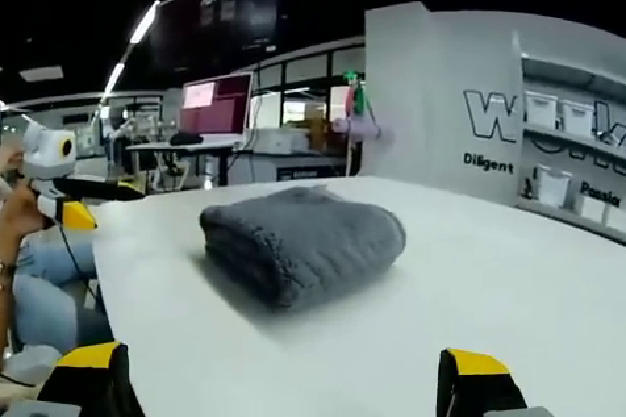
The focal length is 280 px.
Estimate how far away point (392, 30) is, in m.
2.265
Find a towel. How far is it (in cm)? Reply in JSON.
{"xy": [301, 241], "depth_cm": 22.4}
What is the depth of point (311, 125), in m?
2.946
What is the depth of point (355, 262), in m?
0.239
